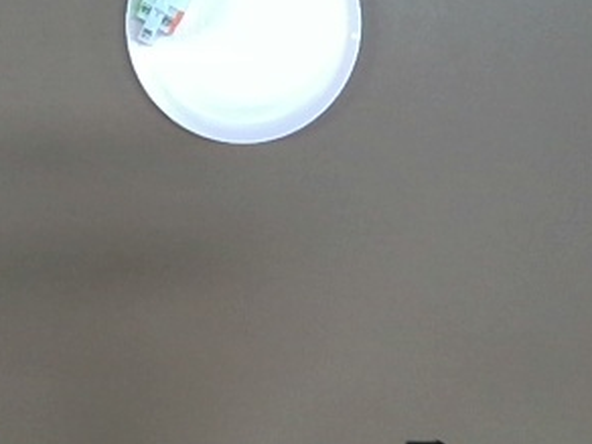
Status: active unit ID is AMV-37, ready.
In this picture, how far from the camera is the spot at x=195, y=244? Give it in cm. Leave out the unit.
Answer:
66.3
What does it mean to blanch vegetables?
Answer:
Boil briefly, then cool in ice water.
From the camera, how far is the spot at pixel x=246, y=25? Give it in cm. Leave out the unit.
Answer:
61.7
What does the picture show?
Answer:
A round white plate holding a small whitish item with green and orange parts sits on a plain brownish-grey surface, partly cut off at the top of the picture.
Need depth of the spot at x=355, y=37 from the camera. Give it in cm. Leave out the unit.
Answer:
61.7
What's the distance to the spot at x=390, y=9 from the camera position? Give it in cm. Leave out the unit.
Answer:
62.4
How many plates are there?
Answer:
There is one plate in view.
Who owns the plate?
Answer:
I can't tell who owns it from the photo.
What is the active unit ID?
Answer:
AMV-37
